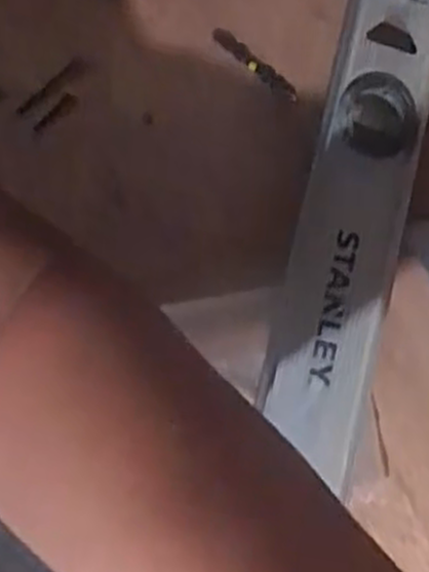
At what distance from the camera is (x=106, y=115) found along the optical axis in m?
0.475

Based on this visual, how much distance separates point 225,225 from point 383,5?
0.154 metres

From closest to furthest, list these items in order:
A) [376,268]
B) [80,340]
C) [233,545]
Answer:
1. [233,545]
2. [80,340]
3. [376,268]

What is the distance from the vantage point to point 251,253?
1.478ft

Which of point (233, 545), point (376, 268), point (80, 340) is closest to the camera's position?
point (233, 545)

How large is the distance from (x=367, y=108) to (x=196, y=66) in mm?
106

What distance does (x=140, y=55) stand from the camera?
0.475 m

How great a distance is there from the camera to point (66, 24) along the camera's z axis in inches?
19.01

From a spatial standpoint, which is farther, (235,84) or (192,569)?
(235,84)

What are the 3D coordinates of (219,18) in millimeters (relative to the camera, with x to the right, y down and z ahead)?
(2, -158, 468)

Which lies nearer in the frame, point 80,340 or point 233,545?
point 233,545

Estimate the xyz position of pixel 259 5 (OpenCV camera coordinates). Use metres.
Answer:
(0.026, -0.167, 0.468)

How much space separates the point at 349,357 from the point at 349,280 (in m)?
0.040

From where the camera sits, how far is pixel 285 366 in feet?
1.401

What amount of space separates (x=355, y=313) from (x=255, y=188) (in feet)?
0.296

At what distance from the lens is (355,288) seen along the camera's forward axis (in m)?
0.433

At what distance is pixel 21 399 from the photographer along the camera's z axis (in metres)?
0.297

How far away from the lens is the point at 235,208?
45.9 centimetres

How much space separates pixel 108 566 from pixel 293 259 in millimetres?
200

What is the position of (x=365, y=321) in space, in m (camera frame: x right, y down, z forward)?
(0.080, 0.018, 0.434)

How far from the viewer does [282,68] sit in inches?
18.15

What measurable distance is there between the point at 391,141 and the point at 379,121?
0.51 inches
